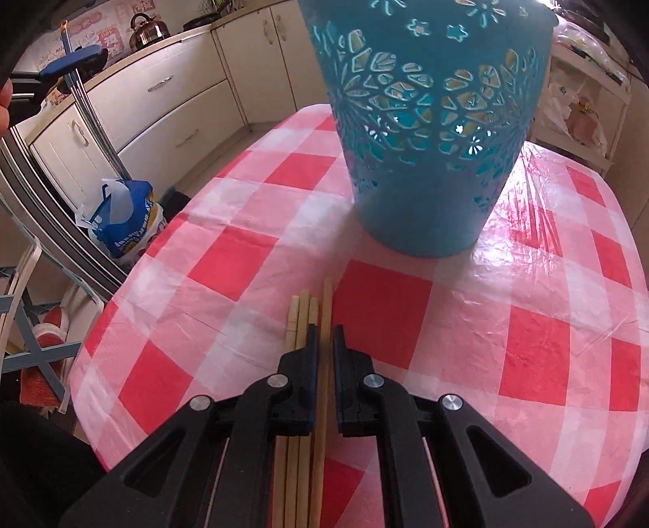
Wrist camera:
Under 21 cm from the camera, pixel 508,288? Yes.
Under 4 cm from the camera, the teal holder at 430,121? No.
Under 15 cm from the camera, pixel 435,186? Yes.
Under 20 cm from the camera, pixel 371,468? Yes.
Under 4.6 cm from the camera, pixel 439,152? No.
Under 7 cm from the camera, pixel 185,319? No.
